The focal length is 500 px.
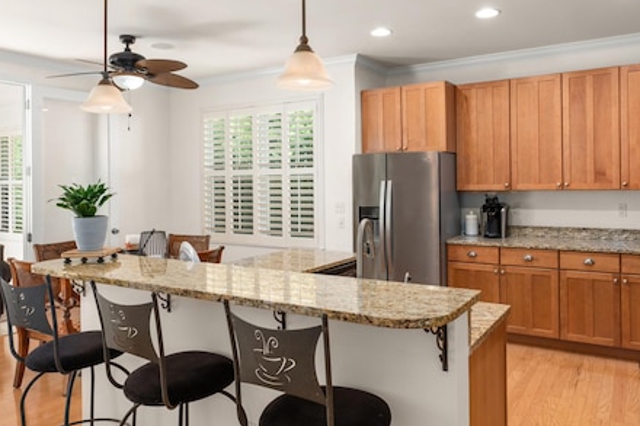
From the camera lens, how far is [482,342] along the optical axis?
177cm

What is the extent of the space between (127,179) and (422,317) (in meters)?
5.22

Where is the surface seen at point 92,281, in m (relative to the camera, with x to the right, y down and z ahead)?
(-0.95, 0.28, 2.18)

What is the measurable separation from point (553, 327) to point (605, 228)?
3.45 feet

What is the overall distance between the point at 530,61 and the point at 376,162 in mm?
1750

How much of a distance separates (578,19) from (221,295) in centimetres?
343

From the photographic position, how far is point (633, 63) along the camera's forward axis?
4.00m

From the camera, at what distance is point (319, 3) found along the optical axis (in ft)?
11.0

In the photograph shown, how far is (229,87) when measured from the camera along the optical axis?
19.0 ft

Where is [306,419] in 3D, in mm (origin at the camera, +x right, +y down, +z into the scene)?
(-39, 637, 1592)

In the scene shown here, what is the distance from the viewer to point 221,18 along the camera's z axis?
3.71m

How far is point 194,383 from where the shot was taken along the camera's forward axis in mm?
1886

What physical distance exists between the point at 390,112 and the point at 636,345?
2.82m

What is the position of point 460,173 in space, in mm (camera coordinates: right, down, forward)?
(1348, -380, 4664)

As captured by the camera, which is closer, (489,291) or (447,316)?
(447,316)

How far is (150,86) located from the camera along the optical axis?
6091 millimetres

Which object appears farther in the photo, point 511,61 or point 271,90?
point 271,90

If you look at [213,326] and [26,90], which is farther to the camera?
[26,90]

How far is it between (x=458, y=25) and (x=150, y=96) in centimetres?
392

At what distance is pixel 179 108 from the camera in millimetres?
6221

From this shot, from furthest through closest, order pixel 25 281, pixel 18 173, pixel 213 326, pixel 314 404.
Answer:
pixel 18 173 → pixel 25 281 → pixel 213 326 → pixel 314 404

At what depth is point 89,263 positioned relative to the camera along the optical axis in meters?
2.48

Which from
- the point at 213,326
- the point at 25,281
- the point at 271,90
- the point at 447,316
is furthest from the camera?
the point at 271,90
